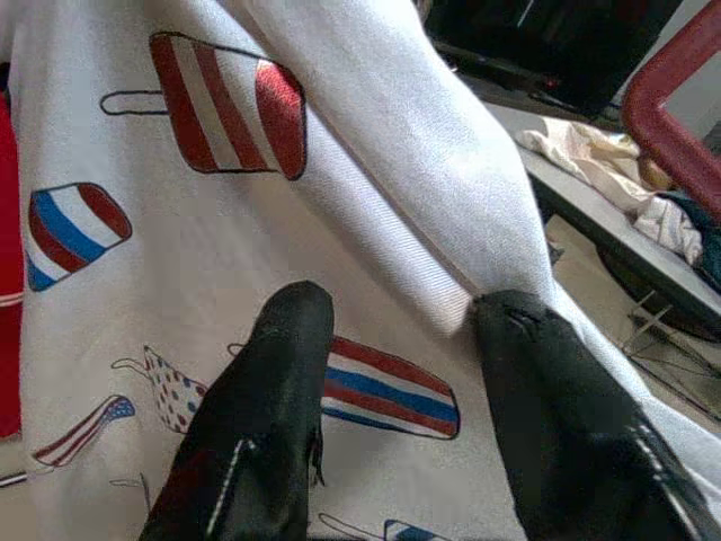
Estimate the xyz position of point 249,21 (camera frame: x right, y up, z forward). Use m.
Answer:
(-0.023, 0.050, 0.091)

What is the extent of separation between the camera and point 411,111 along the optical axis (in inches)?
3.55

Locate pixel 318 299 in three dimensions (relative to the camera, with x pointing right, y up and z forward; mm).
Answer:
(-8, -5, 86)

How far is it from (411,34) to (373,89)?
0.014 meters

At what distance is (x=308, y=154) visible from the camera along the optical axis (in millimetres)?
93

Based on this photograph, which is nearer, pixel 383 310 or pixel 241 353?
pixel 241 353

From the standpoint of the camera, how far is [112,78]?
153mm

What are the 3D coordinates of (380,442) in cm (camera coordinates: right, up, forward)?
(0.5, -5.4, 14.4)

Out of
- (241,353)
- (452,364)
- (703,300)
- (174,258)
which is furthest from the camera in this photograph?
(703,300)

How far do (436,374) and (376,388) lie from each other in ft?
0.085

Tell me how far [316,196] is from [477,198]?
34 mm

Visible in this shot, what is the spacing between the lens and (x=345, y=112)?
0.091 metres

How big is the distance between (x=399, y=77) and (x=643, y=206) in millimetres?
664

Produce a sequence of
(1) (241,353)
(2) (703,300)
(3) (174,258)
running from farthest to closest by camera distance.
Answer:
(2) (703,300) > (3) (174,258) > (1) (241,353)

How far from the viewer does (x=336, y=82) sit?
3.51 inches

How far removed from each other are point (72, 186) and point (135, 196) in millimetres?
30

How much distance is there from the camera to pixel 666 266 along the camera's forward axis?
0.559 m

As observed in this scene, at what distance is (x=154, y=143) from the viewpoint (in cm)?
15.8

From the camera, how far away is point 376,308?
11.0 cm

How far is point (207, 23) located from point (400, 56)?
4.3cm

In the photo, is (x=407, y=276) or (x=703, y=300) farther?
(x=703, y=300)

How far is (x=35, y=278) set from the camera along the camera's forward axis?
8.35 inches
